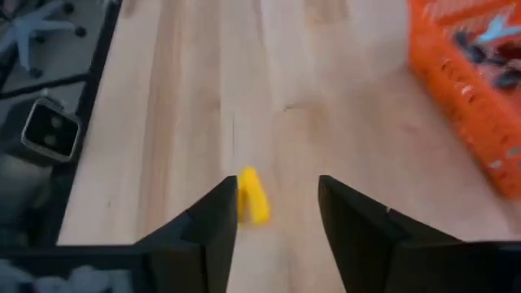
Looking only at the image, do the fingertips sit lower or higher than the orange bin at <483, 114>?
lower

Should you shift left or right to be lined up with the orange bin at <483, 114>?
right

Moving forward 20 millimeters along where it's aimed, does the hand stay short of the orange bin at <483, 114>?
yes

